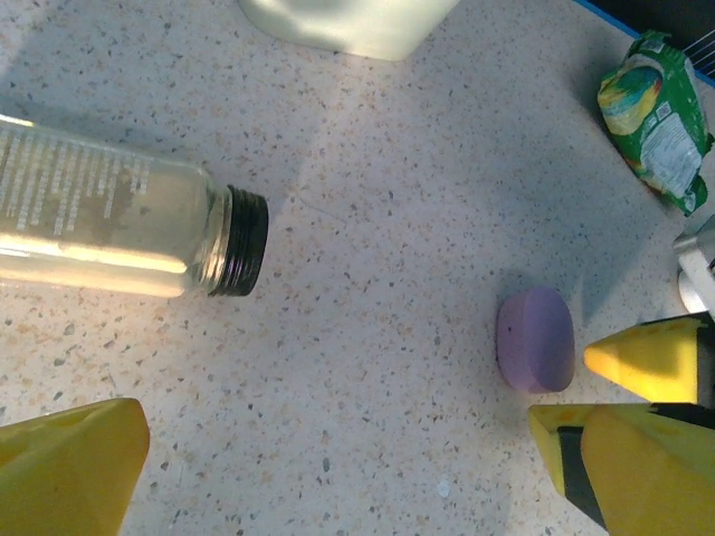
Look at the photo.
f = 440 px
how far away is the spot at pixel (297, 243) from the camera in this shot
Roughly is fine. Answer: Approximately 21 cm.
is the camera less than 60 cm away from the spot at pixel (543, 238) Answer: Yes.
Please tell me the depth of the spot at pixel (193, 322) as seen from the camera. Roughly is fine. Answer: Approximately 18 cm.
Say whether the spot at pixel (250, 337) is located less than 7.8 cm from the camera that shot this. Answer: No.
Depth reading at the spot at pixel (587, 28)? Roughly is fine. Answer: Approximately 42 cm.
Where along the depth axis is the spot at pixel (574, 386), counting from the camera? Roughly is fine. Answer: Approximately 27 cm.
